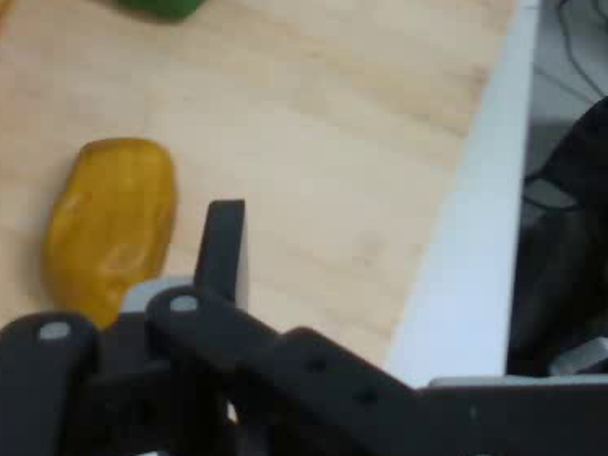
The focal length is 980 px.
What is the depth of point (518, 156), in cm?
54.0
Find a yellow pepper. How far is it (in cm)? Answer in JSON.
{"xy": [111, 228], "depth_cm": 44.0}
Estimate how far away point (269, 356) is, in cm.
11.8
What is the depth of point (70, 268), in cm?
43.5
